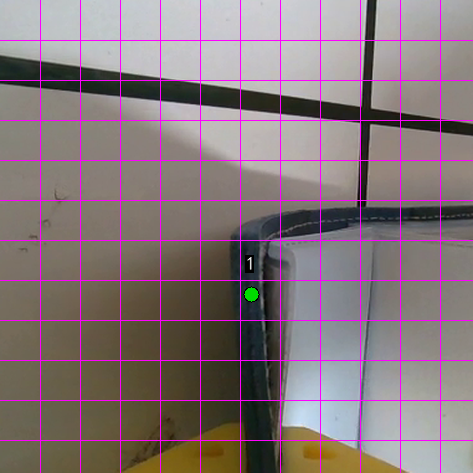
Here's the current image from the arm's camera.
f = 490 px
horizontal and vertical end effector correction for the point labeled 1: 0 centimeters left / 3 centimeters up
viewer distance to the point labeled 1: 8 centimeters
